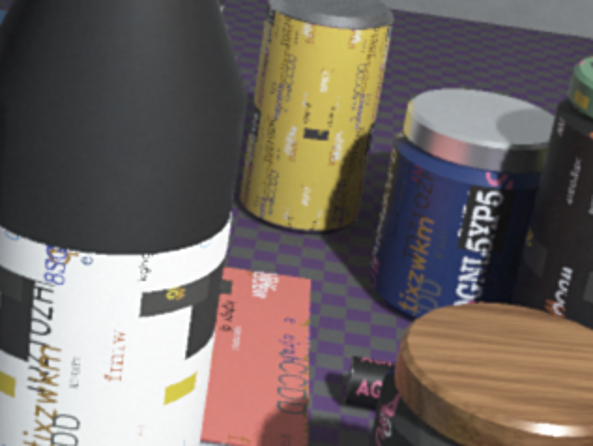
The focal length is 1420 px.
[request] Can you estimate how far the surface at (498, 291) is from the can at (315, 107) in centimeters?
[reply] 13.7
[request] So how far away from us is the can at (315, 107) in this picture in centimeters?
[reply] 73.7
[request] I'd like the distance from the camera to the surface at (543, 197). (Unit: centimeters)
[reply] 62.0
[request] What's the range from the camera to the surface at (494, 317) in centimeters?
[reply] 47.6
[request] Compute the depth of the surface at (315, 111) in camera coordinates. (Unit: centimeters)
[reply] 73.8
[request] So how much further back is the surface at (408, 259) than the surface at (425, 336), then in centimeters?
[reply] 22.7
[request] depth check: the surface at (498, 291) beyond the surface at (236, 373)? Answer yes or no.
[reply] yes
